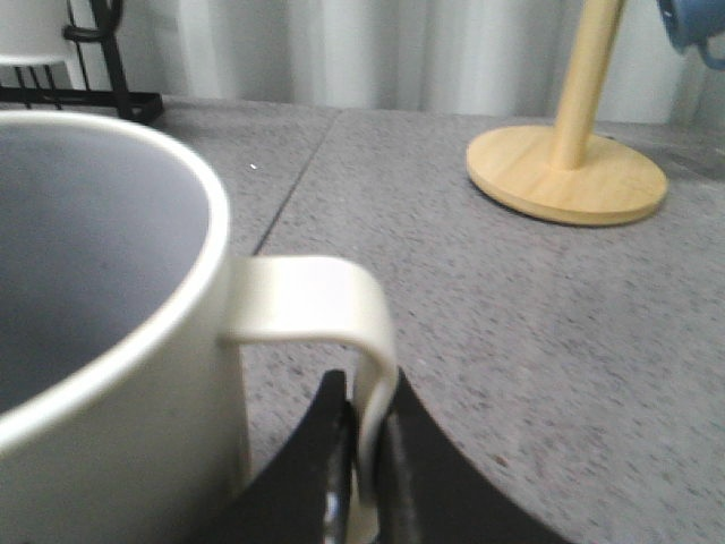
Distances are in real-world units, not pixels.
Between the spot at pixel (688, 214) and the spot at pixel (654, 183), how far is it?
approximately 28 millimeters
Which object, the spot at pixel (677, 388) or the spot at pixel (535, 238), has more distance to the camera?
the spot at pixel (535, 238)
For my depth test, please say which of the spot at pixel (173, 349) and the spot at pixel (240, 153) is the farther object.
the spot at pixel (240, 153)
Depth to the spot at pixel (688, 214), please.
approximately 340 millimeters
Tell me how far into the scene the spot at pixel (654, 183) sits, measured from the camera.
approximately 352 millimeters
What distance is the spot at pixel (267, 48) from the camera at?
approximately 522 millimeters
